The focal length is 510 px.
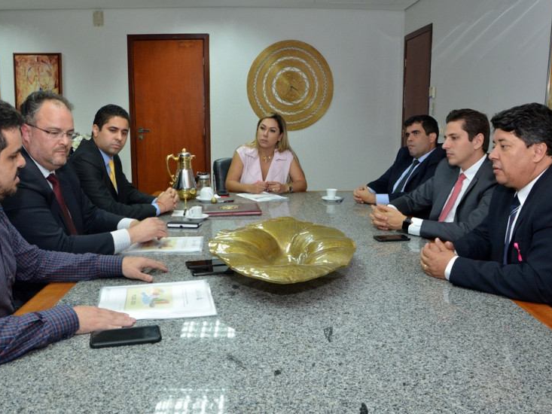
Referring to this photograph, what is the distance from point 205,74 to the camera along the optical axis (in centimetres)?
607

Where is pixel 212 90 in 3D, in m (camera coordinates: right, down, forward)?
(-0.75, -1.38, 6.10)

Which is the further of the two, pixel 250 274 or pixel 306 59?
pixel 306 59

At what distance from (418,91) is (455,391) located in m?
4.98

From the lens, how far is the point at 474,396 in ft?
3.03

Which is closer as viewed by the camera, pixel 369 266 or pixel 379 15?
pixel 369 266

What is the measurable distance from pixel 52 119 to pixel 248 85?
4273mm

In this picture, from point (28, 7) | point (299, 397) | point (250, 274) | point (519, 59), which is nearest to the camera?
point (299, 397)

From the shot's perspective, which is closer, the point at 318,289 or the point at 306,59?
the point at 318,289

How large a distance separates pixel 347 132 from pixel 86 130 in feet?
10.3

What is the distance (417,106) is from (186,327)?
4.85 m

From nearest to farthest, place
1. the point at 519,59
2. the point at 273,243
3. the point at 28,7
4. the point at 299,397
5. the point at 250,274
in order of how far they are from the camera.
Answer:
the point at 299,397, the point at 250,274, the point at 273,243, the point at 519,59, the point at 28,7

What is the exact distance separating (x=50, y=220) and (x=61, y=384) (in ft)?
3.17

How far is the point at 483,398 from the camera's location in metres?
0.92

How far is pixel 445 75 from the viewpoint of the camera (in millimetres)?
4726

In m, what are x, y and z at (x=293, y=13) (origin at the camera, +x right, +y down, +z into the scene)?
(0.20, -2.25, 6.00)

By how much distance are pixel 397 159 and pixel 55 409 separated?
3291 mm

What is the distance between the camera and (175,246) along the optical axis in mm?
1998

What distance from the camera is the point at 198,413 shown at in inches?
34.1

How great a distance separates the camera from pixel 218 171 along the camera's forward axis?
4070 millimetres

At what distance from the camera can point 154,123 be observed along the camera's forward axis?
6.16 m

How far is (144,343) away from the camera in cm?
113

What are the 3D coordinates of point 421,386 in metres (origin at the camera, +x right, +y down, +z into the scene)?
(0.27, 0.33, 0.96)
